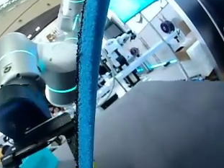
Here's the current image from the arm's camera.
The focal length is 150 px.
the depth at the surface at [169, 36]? ~245.3 centimetres
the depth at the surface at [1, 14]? ~443.7 centimetres
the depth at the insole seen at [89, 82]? ~5.8 centimetres
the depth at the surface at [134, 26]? ~454.9 centimetres
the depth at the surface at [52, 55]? ~32.2 centimetres
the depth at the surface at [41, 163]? ~52.0 centimetres
